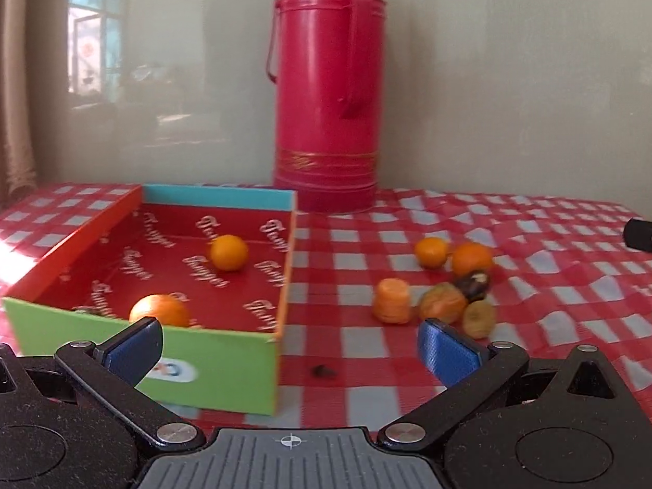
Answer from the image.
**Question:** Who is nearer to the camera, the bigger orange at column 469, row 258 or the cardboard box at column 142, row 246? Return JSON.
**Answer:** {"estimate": "bigger orange"}

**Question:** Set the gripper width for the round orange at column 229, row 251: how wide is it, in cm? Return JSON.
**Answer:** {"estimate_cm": 3.4}

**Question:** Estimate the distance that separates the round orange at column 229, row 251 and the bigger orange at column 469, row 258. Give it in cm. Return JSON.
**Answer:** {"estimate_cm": 21.7}

